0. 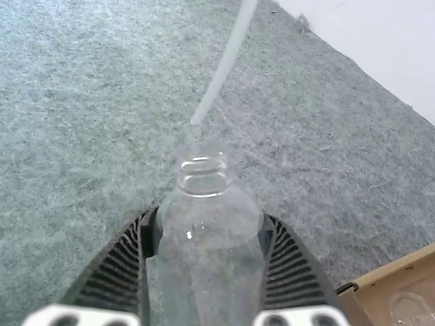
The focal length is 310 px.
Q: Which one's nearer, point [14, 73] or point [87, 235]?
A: point [87, 235]
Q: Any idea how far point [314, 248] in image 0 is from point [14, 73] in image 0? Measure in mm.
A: 318 mm
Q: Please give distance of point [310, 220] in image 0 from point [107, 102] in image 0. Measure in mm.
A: 218 mm
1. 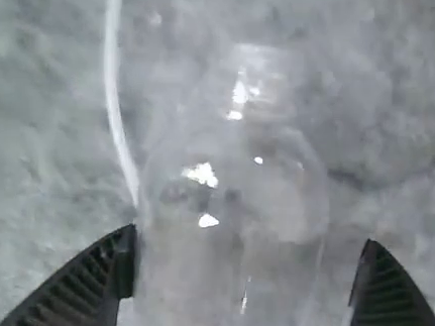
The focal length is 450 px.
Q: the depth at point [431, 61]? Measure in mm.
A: 119 mm
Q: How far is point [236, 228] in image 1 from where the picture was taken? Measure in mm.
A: 121 mm
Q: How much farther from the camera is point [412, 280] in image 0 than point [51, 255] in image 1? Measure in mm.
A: 113 mm
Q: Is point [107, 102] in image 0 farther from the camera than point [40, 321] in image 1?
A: yes
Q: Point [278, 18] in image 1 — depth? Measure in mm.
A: 117 mm
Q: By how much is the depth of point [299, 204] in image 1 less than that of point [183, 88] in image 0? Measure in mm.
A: 214 mm
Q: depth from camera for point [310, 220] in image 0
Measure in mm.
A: 262 mm
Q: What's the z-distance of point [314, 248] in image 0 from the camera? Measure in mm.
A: 246 mm
